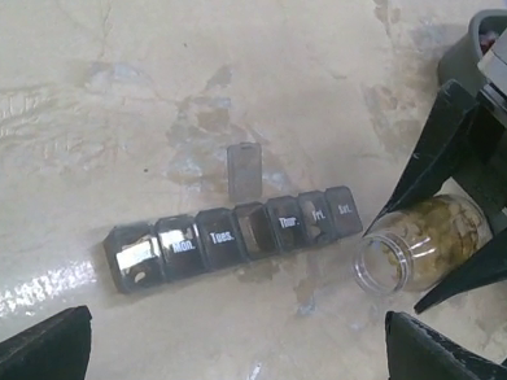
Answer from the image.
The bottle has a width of 46 millimetres.
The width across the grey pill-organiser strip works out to 38 millimetres.
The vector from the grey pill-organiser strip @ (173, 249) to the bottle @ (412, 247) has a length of 140 millimetres.
